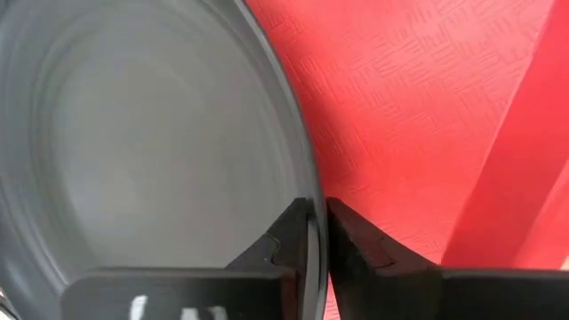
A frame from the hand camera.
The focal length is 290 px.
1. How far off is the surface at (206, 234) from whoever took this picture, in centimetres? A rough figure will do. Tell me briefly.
Seen from the camera, the surface at (206, 234) lies at a depth of 14 cm.
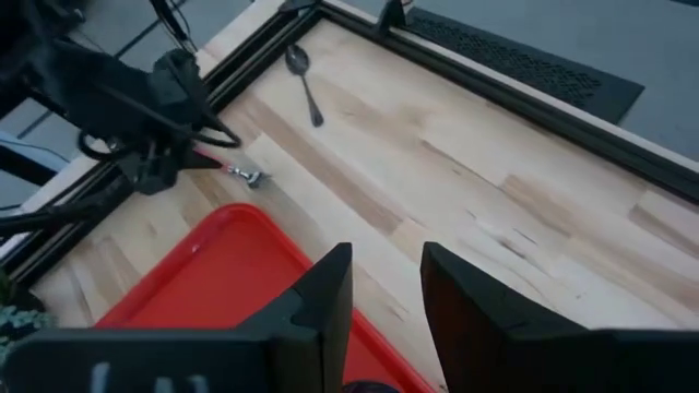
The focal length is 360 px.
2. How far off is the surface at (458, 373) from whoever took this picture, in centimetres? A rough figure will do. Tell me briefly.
Seen from the camera, the surface at (458, 373) lies at a depth of 8 cm.
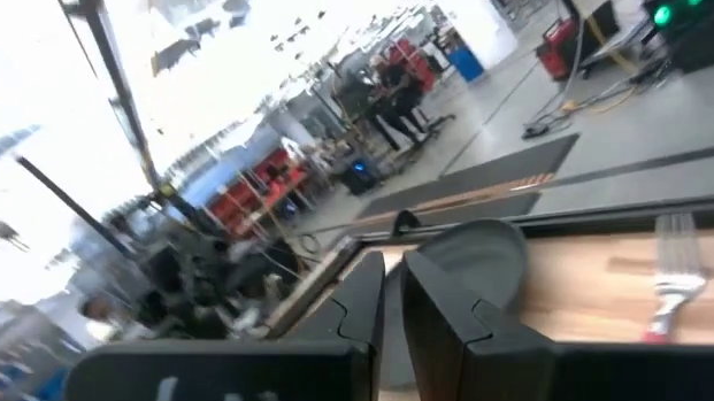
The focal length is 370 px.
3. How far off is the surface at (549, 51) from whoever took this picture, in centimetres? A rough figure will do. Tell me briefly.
Seen from the camera, the surface at (549, 51) lies at a depth of 358 cm.
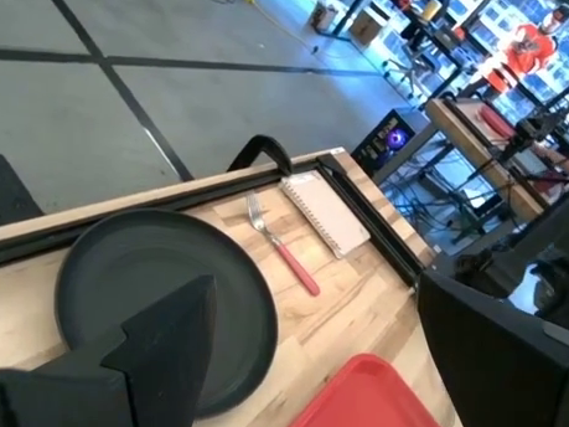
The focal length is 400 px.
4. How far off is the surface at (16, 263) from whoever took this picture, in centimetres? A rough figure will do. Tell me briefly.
Seen from the camera, the surface at (16, 263) lies at a depth of 40 cm.
